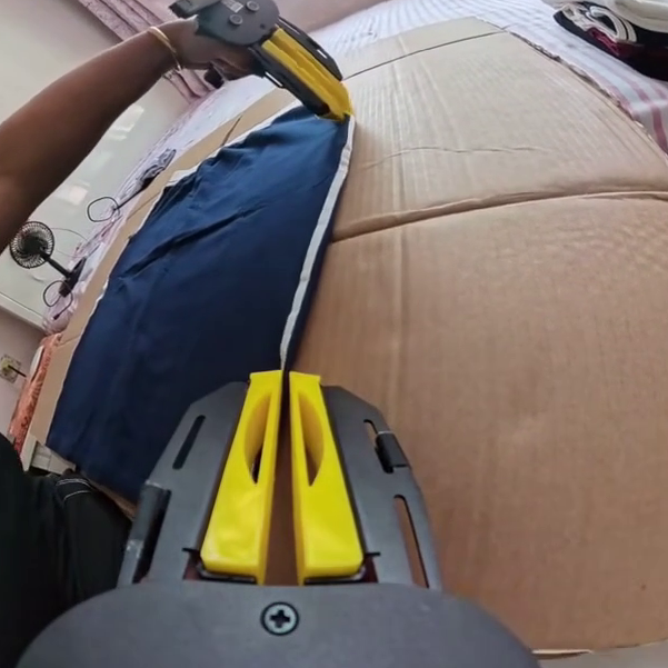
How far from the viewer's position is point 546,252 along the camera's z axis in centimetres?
22.7

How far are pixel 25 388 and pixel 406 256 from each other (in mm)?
2033

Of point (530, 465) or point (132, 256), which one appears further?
point (132, 256)

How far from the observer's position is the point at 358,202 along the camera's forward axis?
0.364 m

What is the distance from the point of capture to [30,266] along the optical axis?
1.115 metres

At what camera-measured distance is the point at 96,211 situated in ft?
5.716

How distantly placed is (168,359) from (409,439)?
338mm

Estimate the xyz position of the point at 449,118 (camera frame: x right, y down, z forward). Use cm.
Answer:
(17.1, -30.4, 37.8)

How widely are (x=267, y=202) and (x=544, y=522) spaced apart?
500 millimetres

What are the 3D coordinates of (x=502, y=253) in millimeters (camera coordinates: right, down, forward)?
(143, -70, 245)

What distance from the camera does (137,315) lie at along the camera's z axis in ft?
1.720

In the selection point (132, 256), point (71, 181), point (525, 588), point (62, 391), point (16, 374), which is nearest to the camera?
point (525, 588)

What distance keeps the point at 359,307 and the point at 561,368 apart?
0.565ft

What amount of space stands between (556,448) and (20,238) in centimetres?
200.5

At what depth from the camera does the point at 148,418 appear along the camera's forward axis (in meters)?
0.354

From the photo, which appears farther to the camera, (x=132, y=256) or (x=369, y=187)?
(x=132, y=256)

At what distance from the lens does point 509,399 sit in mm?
191

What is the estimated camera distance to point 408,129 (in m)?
0.404

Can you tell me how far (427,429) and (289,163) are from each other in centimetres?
48.1

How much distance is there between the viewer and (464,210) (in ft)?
0.938

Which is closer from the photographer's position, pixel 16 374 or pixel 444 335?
pixel 444 335

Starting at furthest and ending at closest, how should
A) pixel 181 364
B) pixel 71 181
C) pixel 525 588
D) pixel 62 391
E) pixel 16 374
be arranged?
pixel 71 181 → pixel 16 374 → pixel 62 391 → pixel 181 364 → pixel 525 588

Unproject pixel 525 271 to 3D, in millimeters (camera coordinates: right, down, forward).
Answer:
(154, -53, 229)
